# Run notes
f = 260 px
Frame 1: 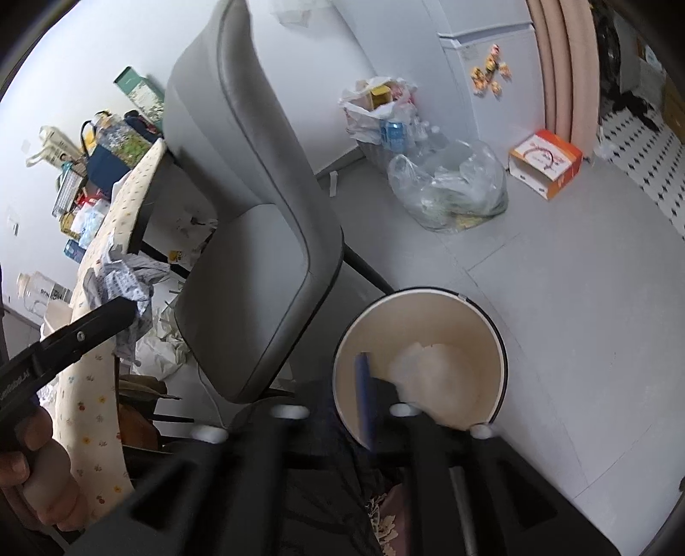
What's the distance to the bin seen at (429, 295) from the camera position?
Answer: 35.5 centimetres
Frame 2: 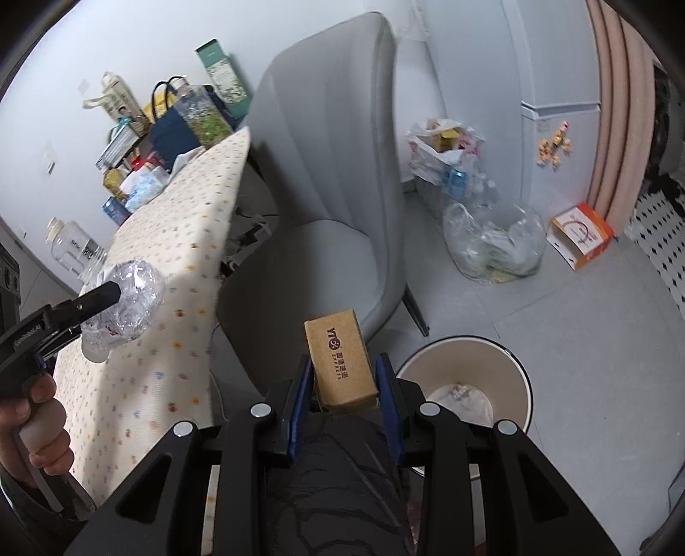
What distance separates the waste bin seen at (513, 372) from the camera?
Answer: 34.8 centimetres
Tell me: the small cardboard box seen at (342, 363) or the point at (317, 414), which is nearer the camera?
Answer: the small cardboard box seen at (342, 363)
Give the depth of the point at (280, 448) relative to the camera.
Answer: 6.4 centimetres
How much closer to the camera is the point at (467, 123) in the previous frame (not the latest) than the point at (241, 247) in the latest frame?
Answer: 51.1 centimetres
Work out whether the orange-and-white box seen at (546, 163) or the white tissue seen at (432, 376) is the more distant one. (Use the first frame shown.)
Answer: the orange-and-white box
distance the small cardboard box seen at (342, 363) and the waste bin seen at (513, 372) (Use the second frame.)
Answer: 37.5 centimetres
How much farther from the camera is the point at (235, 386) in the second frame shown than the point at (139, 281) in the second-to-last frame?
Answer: 82.3 centimetres
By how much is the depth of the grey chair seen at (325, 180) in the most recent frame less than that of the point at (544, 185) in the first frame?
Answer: 9.6 centimetres
